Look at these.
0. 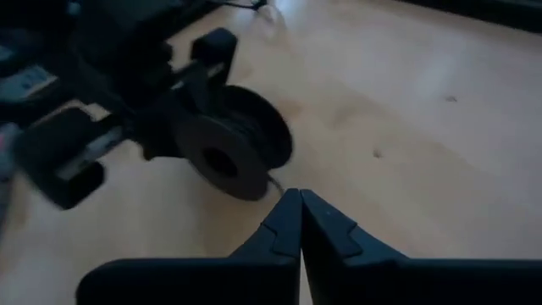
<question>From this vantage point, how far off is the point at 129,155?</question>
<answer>about 301 mm</answer>
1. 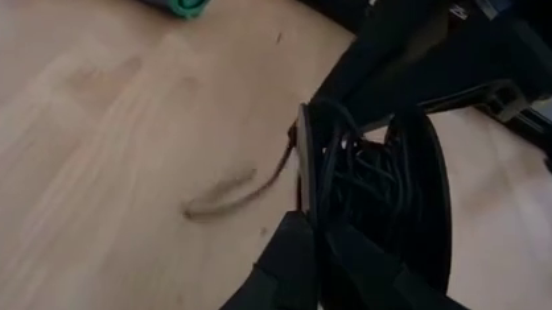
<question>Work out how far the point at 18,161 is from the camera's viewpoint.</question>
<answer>about 211 mm</answer>
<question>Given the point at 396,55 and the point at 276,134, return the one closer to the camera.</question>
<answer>the point at 396,55</answer>
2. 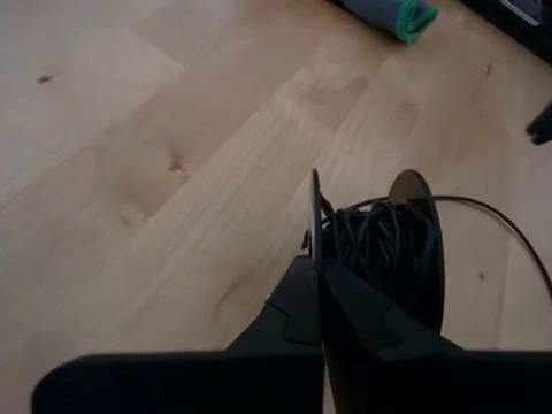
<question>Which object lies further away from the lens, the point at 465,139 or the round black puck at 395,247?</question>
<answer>the point at 465,139</answer>
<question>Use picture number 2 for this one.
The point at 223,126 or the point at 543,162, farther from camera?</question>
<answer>the point at 543,162</answer>
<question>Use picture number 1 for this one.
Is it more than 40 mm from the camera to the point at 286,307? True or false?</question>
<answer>true</answer>
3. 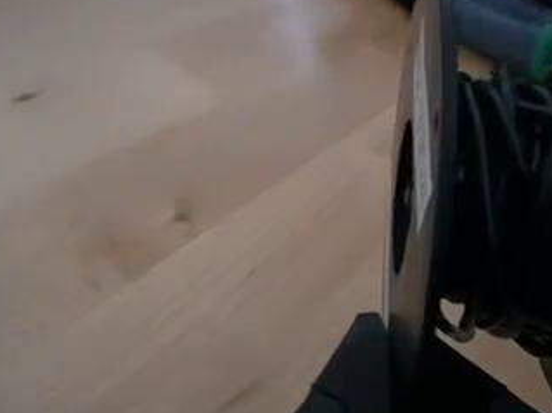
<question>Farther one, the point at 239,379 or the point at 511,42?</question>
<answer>the point at 511,42</answer>
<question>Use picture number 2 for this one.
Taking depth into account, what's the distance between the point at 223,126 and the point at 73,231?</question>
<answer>about 91 mm</answer>
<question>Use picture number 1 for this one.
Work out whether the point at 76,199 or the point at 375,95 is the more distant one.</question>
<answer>the point at 76,199</answer>
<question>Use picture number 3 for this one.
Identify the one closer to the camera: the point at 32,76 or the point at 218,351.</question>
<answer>the point at 218,351</answer>
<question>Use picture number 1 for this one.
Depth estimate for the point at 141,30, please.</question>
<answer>about 331 mm</answer>
